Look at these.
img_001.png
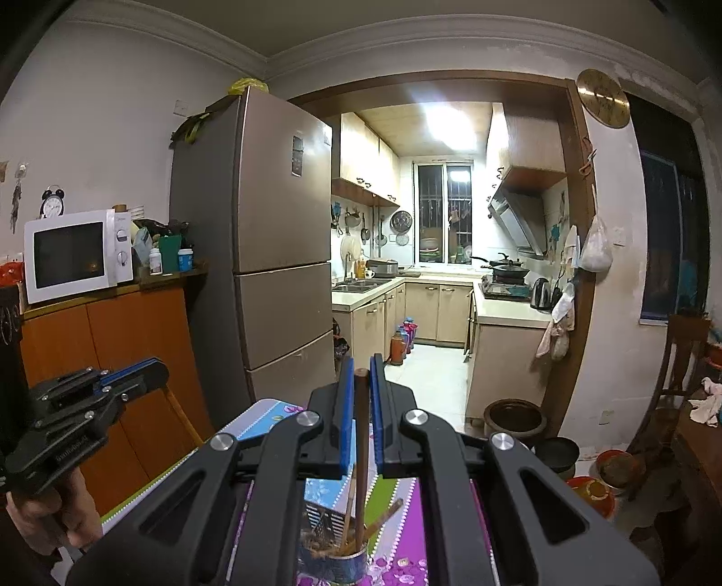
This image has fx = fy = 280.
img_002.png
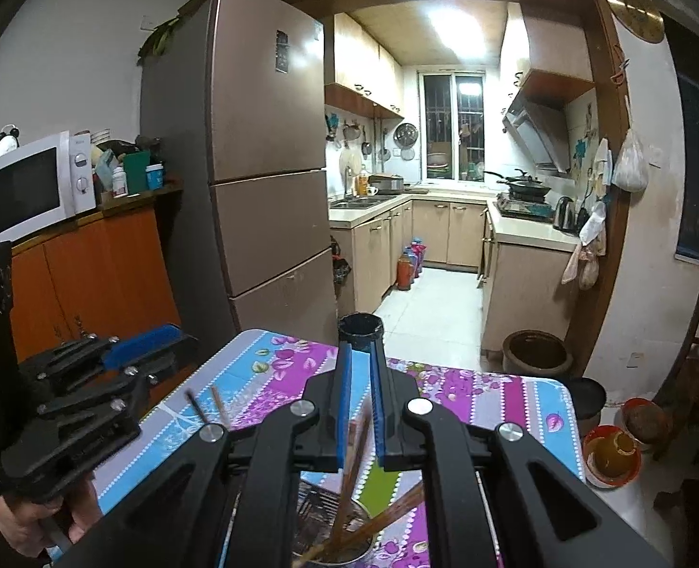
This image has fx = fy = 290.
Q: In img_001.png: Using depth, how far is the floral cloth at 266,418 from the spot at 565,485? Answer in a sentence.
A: My estimate is 0.78 m.
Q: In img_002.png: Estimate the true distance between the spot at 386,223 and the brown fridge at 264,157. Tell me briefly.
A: Estimated: 1.48 m.
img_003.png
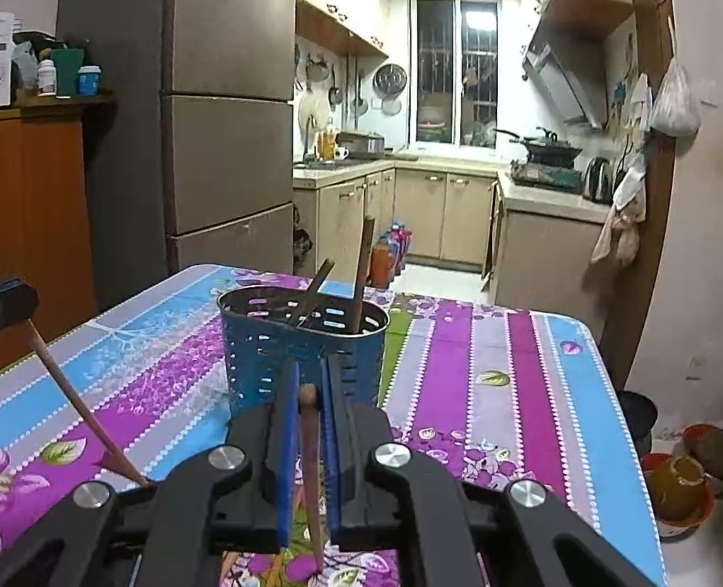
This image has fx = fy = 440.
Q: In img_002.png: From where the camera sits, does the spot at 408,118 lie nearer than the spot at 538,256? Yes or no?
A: no
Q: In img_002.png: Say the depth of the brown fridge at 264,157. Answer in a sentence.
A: It's about 0.85 m away.
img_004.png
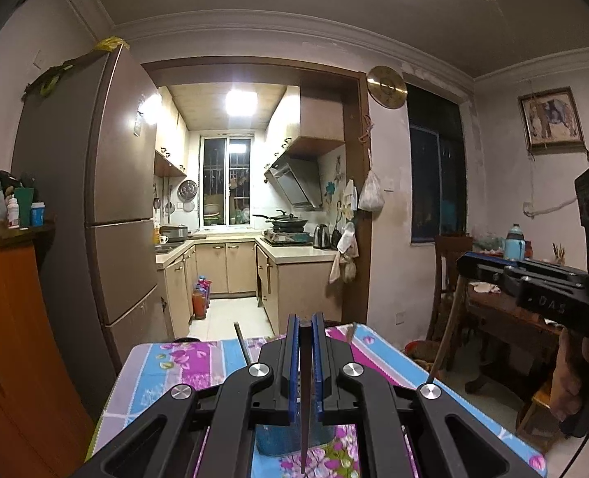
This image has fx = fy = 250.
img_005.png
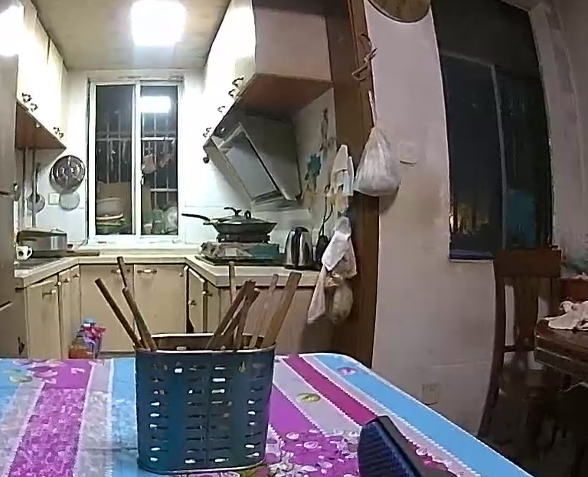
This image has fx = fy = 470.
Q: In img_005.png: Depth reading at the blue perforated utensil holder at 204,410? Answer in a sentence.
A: It's about 0.46 m away.
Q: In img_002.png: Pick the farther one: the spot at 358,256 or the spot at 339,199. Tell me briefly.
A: Farther: the spot at 339,199
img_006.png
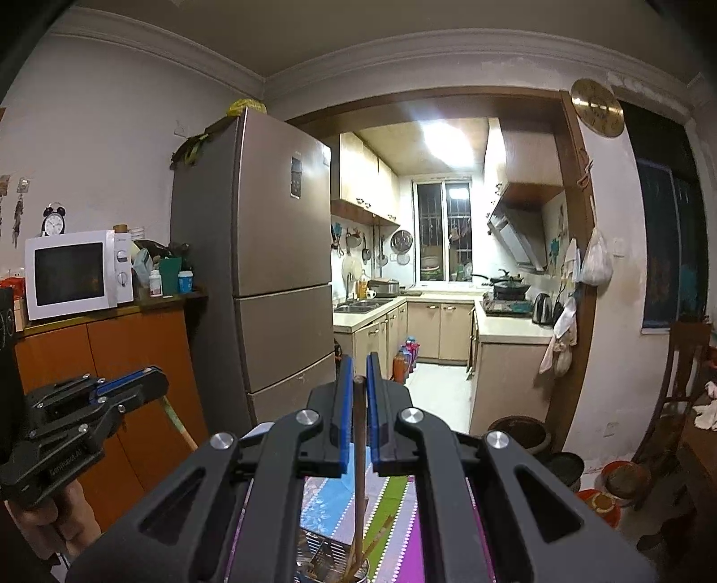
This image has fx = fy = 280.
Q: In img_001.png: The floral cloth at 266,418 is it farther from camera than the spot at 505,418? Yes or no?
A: no
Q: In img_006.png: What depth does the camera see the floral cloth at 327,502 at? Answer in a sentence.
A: The floral cloth at 327,502 sits about 0.45 m away.
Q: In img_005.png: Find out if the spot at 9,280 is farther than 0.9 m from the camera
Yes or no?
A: yes
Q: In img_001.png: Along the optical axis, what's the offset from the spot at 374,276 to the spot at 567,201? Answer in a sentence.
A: That's about -1.84 m.
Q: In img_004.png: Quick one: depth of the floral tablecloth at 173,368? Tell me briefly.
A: Approximately 0.55 m.
